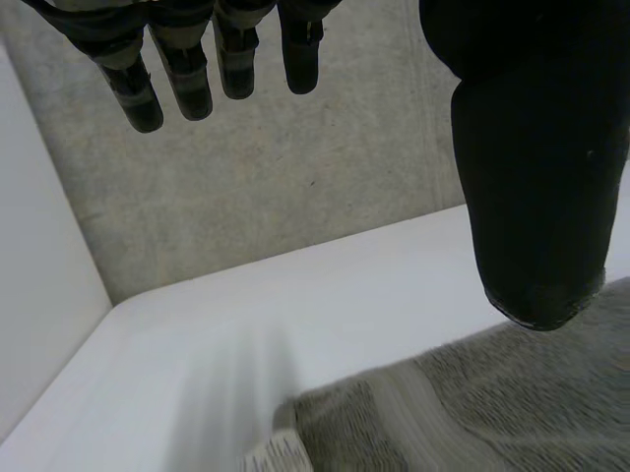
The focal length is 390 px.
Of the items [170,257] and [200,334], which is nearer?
[200,334]

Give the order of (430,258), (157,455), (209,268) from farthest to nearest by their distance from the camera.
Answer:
(209,268) → (430,258) → (157,455)

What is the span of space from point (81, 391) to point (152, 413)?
0.341 feet

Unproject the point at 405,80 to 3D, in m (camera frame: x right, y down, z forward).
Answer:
(0.141, -0.252, 0.608)

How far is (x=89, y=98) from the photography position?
542 millimetres

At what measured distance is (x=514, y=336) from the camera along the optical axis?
0.351 meters

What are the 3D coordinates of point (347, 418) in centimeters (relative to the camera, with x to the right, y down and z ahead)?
(2.5, 14.0, 29.9)

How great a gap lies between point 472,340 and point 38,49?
25.44 inches

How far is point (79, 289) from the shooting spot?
0.525 meters

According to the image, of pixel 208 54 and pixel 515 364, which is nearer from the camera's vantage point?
pixel 515 364

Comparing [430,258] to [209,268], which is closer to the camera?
[430,258]

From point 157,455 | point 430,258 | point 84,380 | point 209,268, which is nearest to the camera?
point 157,455

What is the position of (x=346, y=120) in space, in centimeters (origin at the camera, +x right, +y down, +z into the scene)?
(4.9, -18.8, 60.9)

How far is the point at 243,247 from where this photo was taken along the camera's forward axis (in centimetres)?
63.1

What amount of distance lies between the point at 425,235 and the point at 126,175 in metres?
0.459

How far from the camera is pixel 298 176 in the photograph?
0.618 m

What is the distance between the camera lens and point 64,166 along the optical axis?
1.831ft

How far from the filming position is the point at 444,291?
0.439 metres

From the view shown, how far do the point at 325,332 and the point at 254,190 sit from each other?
0.291 meters

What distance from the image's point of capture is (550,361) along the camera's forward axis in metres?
0.317

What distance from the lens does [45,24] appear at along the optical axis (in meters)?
0.512

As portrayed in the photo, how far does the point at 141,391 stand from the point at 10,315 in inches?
6.34

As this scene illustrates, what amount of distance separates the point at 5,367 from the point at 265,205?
1.239 feet
